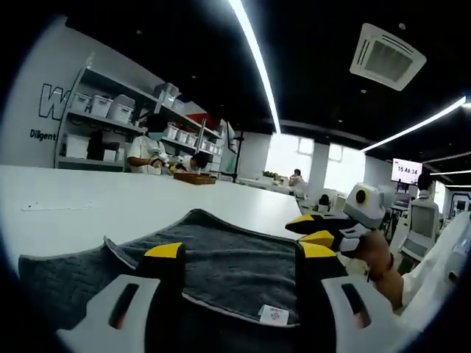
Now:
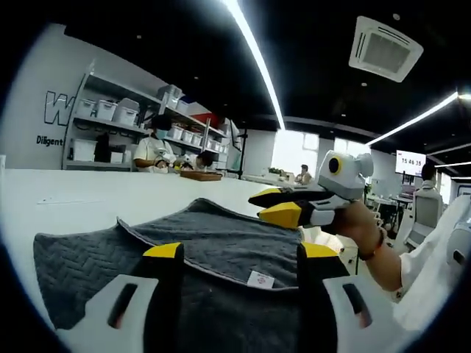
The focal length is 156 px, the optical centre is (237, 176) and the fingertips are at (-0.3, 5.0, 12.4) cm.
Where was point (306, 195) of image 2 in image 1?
[335, 223]
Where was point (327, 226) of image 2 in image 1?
[351, 251]
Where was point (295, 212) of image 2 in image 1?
[329, 241]
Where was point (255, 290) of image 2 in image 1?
[268, 328]
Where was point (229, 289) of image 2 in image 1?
[239, 329]
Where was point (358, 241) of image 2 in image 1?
[371, 264]
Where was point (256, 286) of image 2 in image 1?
[270, 323]
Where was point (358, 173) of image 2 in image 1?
[380, 205]
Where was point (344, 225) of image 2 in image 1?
[363, 251]
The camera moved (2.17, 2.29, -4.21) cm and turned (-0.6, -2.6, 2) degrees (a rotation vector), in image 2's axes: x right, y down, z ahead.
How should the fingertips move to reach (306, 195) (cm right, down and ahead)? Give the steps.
In image 1: (335, 223)
Lens distortion: too large to triangulate
Depth by eye ≈ 21.5 cm
Right of the camera ≈ 10.2 cm
Down from the camera ≈ 2.9 cm
From the fingertips = (right, down, depth) - fingertips = (10.2, 2.9, 21.5) - (-0.3, 5.0, 12.4) = (10.5, -2.1, 9.1) cm
Between the fingers? no
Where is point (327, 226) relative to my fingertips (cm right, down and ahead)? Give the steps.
In image 1: (351, 251)
Lens distortion: too large to triangulate
Depth by eye ≈ 22.3 cm
Right of the camera ≈ 15.3 cm
Down from the camera ≈ 8.5 cm
From the fingertips = (right, down, depth) - fingertips = (15.3, 8.5, 22.3) - (-0.3, 5.0, 12.4) = (15.6, 3.5, 9.9) cm
Between the fingers? no
